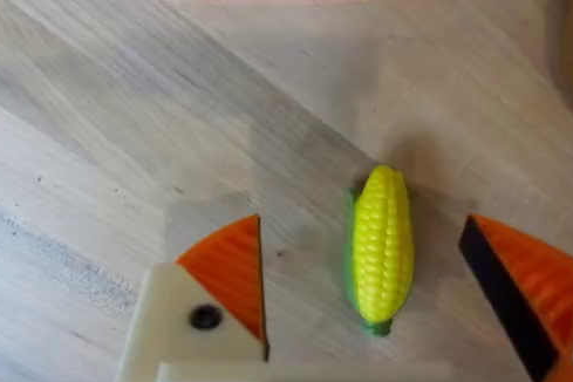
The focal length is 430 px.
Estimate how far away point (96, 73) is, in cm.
22.2
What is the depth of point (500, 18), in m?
0.236
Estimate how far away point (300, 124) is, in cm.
23.6
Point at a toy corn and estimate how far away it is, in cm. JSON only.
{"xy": [379, 263], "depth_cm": 22.4}
